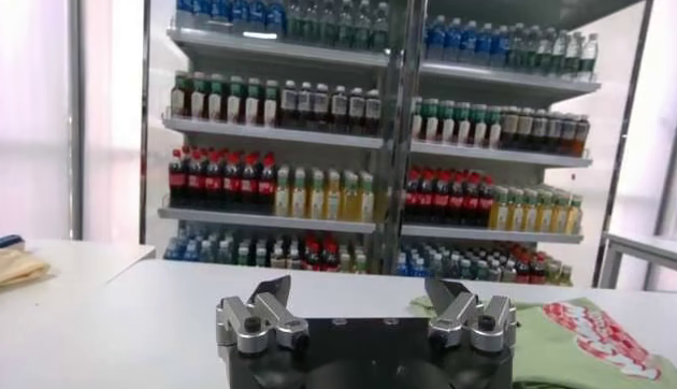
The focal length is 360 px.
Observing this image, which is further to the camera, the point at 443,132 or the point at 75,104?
the point at 75,104

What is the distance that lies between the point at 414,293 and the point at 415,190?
0.945 metres

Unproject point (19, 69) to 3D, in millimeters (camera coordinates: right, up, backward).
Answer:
(-1563, 612, -1727)

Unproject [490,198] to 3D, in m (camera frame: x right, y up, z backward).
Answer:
(0.677, -0.017, -1.577)

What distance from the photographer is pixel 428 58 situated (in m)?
1.565

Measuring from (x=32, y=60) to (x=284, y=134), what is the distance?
56.39 inches

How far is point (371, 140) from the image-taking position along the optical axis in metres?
1.488

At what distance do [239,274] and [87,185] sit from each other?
192.6 centimetres

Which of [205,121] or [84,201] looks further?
[84,201]

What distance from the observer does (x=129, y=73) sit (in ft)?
6.749

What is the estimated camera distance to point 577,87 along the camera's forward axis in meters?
1.595

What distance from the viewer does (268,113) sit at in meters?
1.449

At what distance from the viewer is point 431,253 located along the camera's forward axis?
5.273 ft

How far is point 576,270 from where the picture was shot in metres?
1.798

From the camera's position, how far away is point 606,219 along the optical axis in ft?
4.992

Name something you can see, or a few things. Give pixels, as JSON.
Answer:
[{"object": "shirt", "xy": [578, 335]}]

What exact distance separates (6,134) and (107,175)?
0.485 meters

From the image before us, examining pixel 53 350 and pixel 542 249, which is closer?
pixel 53 350
